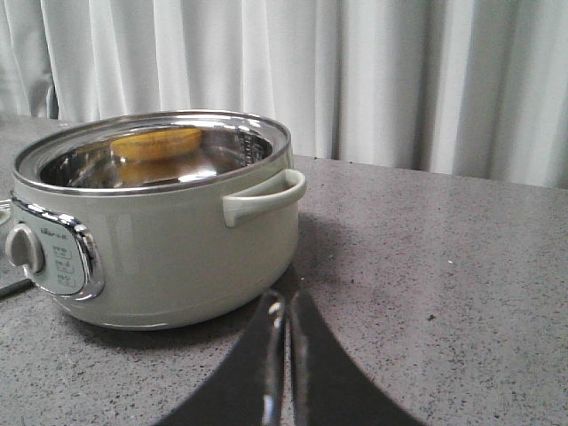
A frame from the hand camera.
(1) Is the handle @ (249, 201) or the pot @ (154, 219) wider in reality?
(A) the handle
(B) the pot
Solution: B
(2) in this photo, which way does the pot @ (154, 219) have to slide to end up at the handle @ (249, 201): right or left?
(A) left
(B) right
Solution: B
